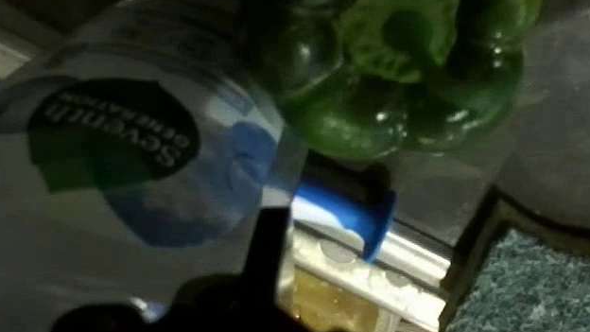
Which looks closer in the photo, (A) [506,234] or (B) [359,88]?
(B) [359,88]

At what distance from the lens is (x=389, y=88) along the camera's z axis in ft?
0.580

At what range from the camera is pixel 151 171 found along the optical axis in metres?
0.163

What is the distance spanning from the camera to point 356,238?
0.296m

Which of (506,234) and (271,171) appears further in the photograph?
(506,234)

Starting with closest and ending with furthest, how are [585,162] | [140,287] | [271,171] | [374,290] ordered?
[140,287]
[271,171]
[585,162]
[374,290]

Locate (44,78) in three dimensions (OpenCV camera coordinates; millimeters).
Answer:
(-63, -22, 182)

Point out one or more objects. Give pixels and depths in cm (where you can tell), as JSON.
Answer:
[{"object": "clear bottle", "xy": [79, 183]}, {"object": "sponge", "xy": [571, 311], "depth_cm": 27.5}, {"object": "green pepper", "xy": [401, 27], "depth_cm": 16.8}]

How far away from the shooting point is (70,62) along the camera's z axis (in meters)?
0.190

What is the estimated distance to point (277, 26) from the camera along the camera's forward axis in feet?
0.548

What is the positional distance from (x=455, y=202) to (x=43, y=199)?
17.8 cm

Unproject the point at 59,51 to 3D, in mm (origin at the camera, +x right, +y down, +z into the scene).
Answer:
(-66, -32, 201)

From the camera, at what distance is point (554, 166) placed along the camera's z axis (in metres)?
0.264

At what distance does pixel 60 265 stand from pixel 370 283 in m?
0.185

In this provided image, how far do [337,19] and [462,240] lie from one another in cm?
15.4

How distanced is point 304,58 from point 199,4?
8.6cm

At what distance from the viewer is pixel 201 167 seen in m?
0.172

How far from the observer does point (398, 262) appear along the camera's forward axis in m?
0.301
